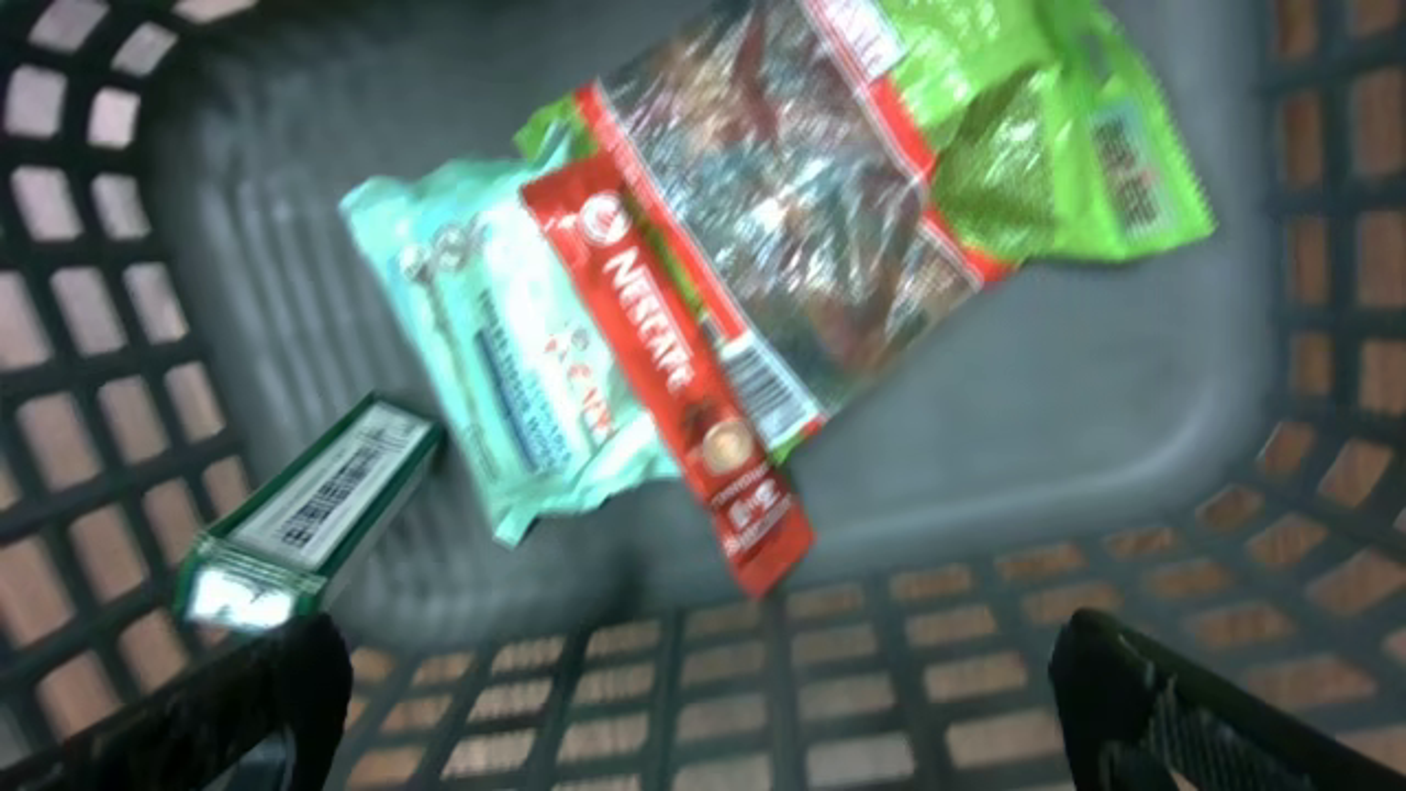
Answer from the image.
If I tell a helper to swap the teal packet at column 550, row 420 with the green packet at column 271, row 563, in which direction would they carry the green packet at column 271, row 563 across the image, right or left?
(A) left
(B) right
B
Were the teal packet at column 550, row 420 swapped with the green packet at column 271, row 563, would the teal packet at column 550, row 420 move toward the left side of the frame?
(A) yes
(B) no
A
